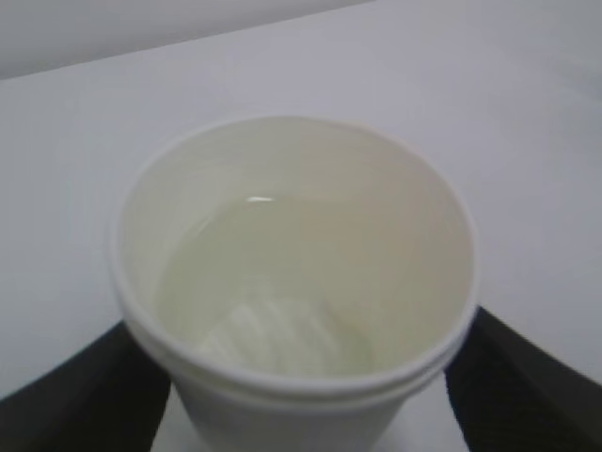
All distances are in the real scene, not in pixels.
pixel column 526, row 294 to pixel column 118, row 360 dist:
15.5 cm.
less depth (pixel column 459, row 368 vs pixel column 118, row 360):
Pixel column 118, row 360.
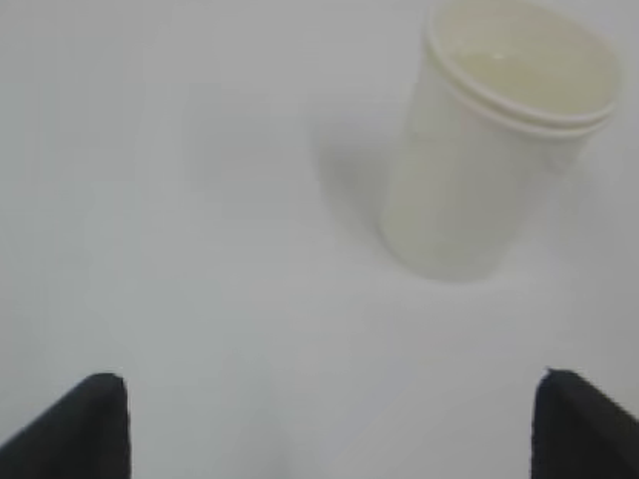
pixel column 251, row 194 to the paper cup at pixel column 504, row 134 dist:
10.4 cm.
less depth (pixel column 280, row 307 vs pixel column 599, row 432):
Pixel column 599, row 432.
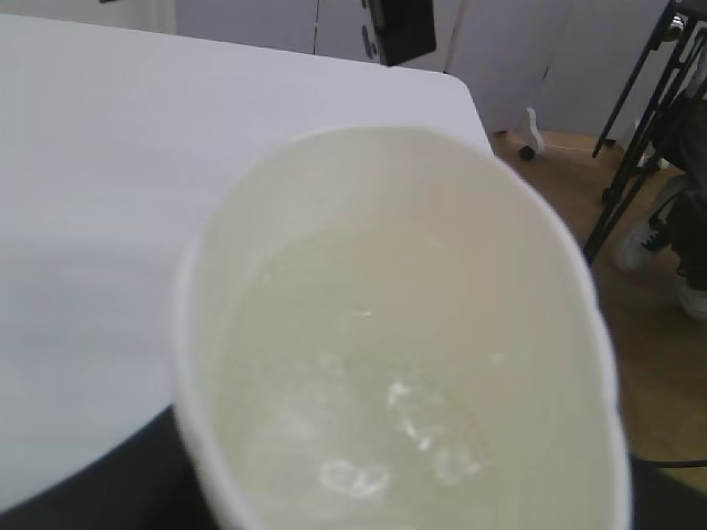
pixel column 676, row 146 to pixel column 634, row 283 dist:
41.0 cm.
less depth (pixel column 676, row 146 vs pixel column 535, row 473):
Pixel column 535, row 473.
